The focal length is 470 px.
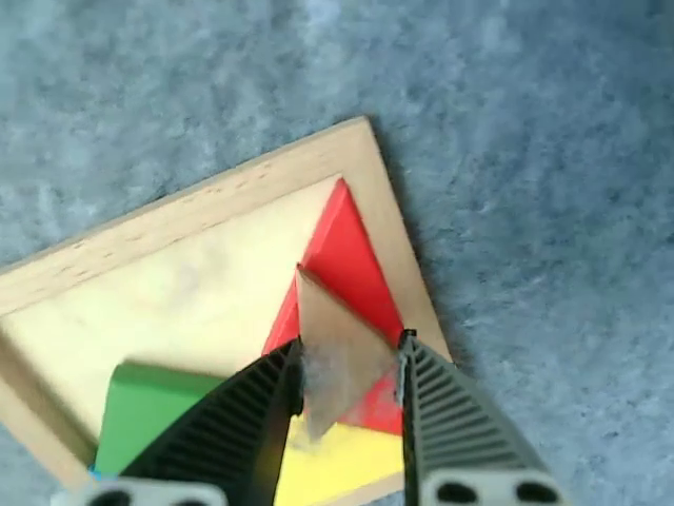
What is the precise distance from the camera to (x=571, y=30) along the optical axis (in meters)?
0.111

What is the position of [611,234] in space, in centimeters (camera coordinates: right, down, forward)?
(7.9, -0.6, 13.8)

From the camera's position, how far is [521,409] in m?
0.172

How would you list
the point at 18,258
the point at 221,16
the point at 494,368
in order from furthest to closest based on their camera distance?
1. the point at 494,368
2. the point at 18,258
3. the point at 221,16

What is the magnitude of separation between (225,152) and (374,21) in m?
0.047

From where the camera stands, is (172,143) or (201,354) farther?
(201,354)

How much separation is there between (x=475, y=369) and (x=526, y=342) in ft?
0.062

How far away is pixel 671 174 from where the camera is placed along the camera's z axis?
13.0cm

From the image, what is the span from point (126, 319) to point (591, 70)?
5.56 inches

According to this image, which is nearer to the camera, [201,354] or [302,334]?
[302,334]

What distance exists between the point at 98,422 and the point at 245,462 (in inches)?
3.97

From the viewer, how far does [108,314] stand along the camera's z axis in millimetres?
139

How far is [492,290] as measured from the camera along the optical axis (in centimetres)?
14.6

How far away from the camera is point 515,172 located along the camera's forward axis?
0.128m

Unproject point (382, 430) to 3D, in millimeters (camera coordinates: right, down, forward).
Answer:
(15, 58, 157)

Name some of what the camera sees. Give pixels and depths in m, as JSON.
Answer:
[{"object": "pale triangle", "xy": [326, 316], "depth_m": 0.125}, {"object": "tray", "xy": [212, 206], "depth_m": 0.123}]

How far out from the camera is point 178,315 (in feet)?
0.461

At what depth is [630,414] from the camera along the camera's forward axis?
0.575 ft
